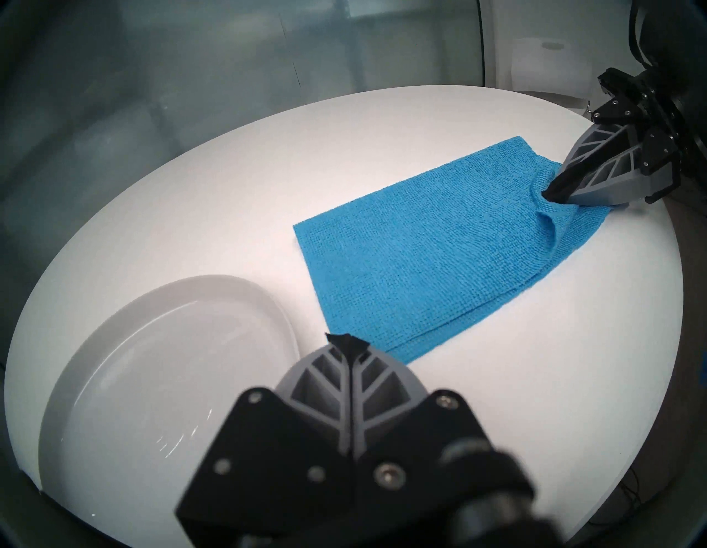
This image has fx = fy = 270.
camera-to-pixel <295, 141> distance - 440 millimetres
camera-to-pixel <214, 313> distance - 172 millimetres
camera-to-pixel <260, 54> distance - 740 millimetres
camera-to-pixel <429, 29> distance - 1093 millimetres
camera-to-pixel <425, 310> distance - 140 millimetres
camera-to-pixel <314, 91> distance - 909 millimetres
